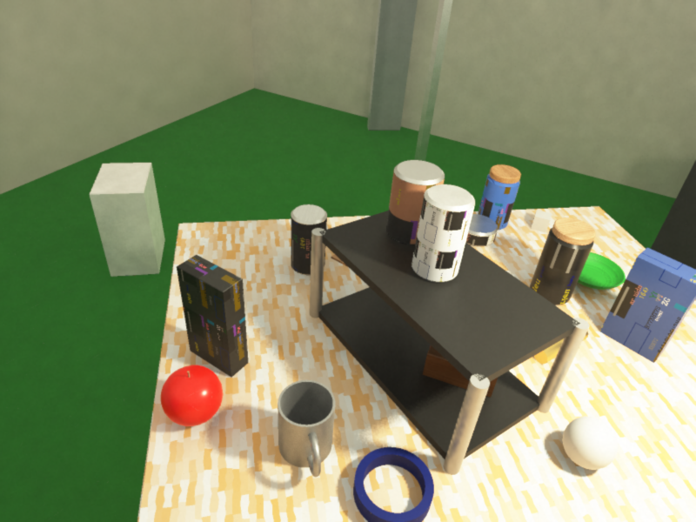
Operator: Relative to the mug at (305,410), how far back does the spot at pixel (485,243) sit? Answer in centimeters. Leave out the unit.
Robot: 39.3
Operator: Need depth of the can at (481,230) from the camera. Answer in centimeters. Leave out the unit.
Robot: 109.0
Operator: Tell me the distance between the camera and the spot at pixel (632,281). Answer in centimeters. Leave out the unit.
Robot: 83.3
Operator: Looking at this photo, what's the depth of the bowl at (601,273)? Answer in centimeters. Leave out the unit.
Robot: 104.8
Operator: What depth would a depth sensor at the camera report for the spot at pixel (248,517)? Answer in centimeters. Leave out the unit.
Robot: 60.8
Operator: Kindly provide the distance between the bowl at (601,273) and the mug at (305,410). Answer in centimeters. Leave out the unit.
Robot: 69.3
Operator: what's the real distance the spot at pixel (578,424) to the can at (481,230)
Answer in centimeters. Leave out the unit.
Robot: 50.0
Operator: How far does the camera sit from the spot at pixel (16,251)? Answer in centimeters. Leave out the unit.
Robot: 230.8
